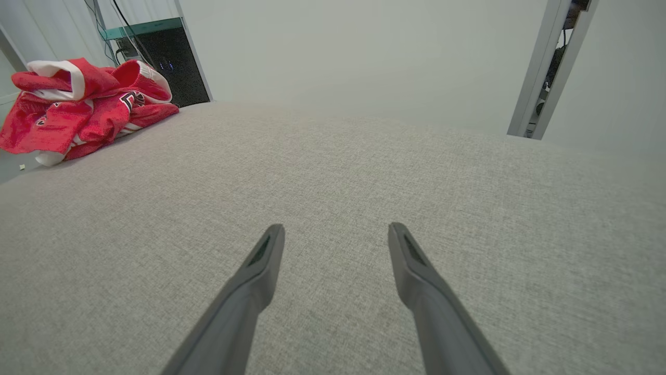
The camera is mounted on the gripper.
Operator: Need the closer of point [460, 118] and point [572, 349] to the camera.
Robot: Should be point [572, 349].
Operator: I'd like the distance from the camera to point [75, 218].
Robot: Estimated at 22.5 centimetres.
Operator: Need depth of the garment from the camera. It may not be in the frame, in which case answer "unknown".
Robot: I'd say 33.7 centimetres.
